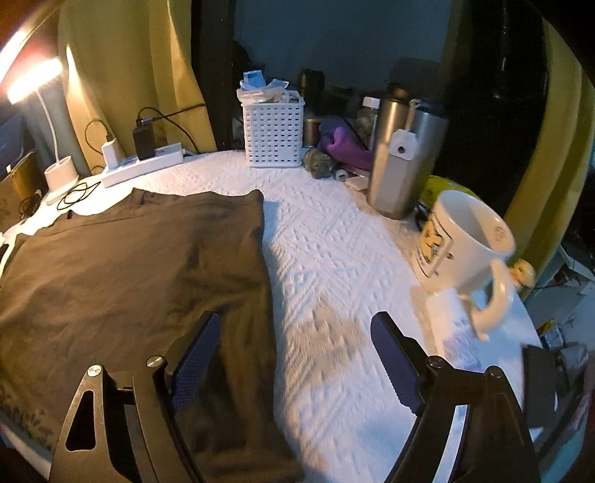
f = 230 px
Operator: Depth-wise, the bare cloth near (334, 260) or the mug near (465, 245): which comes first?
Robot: the mug
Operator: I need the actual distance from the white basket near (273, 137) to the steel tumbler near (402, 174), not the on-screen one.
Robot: ~212 mm
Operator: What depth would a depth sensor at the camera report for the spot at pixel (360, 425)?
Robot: ~123 mm
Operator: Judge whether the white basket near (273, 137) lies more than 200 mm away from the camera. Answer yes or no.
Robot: yes
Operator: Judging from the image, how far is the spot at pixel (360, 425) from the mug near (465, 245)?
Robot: ~161 mm
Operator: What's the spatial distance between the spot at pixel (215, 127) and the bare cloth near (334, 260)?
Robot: ~361 mm
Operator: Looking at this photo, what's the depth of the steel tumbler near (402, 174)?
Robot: ~222 mm
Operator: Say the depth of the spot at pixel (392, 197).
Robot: ~246 mm
